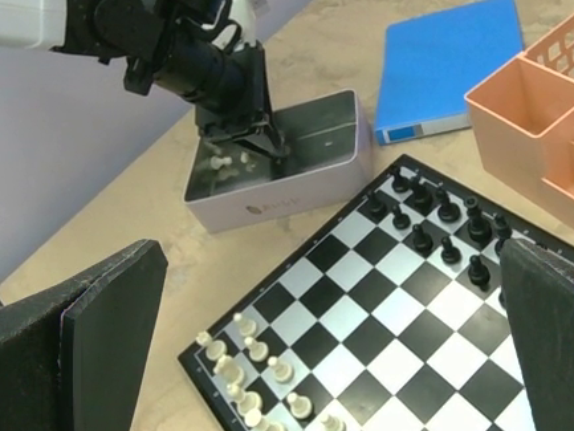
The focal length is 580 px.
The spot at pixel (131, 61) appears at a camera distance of 0.477 metres.
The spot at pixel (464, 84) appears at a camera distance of 0.583 metres.
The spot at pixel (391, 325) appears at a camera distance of 0.441 metres.
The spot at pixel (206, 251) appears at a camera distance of 0.609 metres.
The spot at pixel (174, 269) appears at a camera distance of 0.612 metres.
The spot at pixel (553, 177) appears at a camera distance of 0.434 metres.
